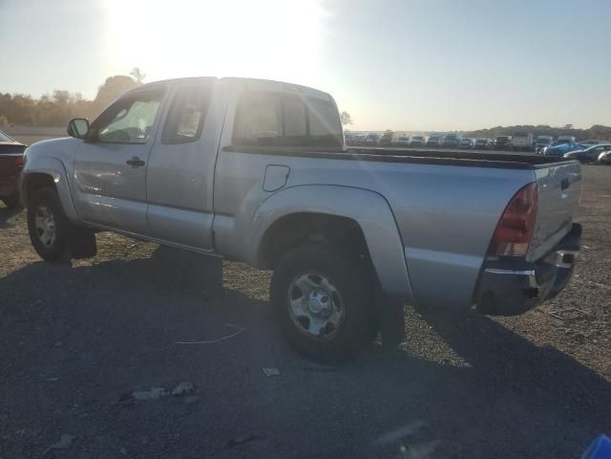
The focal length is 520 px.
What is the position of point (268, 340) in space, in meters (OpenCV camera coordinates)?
(-0.30, 0.91, 4.26)

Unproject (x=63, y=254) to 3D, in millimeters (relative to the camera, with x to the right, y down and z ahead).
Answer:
(-2842, 297, 6090)

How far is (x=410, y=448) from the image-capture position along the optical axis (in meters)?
2.84

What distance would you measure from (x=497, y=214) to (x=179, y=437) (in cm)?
220

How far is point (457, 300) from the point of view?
322 centimetres

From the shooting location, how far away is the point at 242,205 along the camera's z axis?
412cm

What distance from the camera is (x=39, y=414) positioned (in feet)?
10.0

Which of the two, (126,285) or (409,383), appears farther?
(126,285)

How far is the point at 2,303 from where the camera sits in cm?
481

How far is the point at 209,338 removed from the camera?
4277 mm

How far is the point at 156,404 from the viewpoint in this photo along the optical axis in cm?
323

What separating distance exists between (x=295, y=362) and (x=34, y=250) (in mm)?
4399

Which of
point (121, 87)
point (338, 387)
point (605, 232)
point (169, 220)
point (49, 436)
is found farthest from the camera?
point (121, 87)

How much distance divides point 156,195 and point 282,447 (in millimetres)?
2792

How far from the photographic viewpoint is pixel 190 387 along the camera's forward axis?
11.2ft

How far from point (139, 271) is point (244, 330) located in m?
2.21

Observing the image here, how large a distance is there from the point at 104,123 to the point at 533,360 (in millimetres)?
4677

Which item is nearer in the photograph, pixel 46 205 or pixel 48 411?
pixel 48 411

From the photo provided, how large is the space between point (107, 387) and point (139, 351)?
1.85 feet

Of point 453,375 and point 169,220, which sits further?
point 169,220

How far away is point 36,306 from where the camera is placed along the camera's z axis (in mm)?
4777

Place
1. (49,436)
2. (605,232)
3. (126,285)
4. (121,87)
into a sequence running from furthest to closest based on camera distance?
(121,87) → (605,232) → (126,285) → (49,436)

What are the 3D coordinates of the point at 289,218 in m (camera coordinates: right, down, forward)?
(-0.12, -0.08, 3.91)
